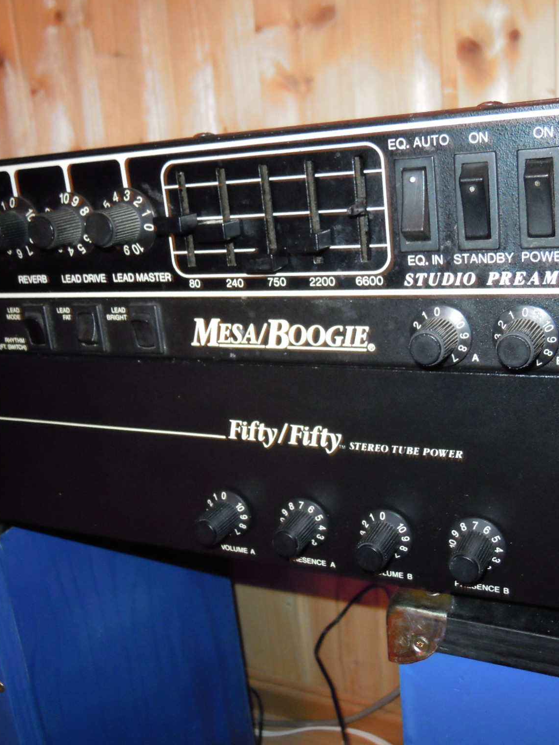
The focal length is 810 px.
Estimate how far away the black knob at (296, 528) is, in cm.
33.1
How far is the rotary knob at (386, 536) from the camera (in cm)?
31.5
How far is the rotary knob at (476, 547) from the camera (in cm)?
29.3
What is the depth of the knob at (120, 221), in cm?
32.0
